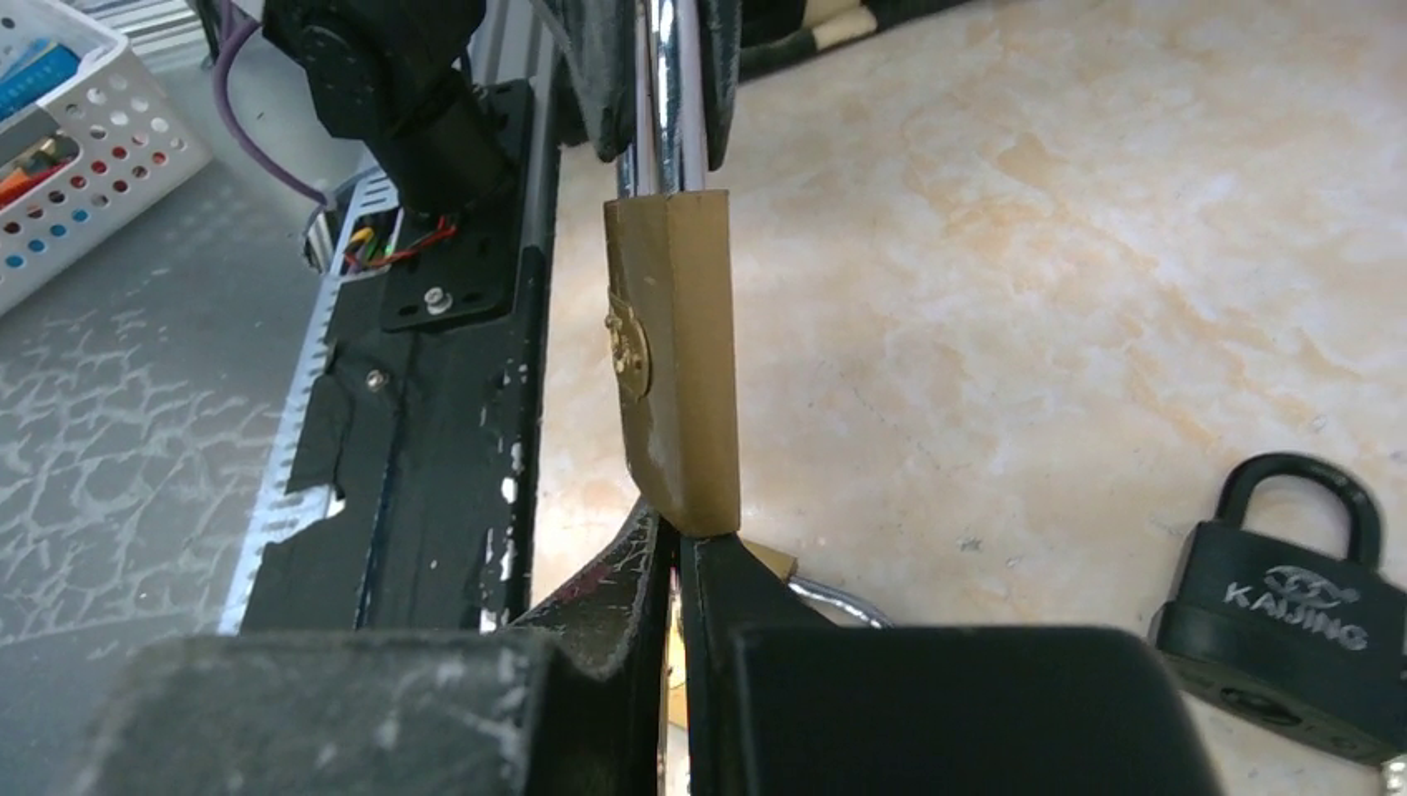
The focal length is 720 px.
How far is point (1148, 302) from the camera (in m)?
0.29
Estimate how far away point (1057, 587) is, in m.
0.24
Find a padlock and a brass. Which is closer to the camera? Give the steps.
Padlock: at (1281, 617), depth ≈ 19.5 cm
Brass: at (666, 231), depth ≈ 9.5 cm
Depths: 9.5 < 19.5
Closer: brass
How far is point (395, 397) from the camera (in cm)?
34.1
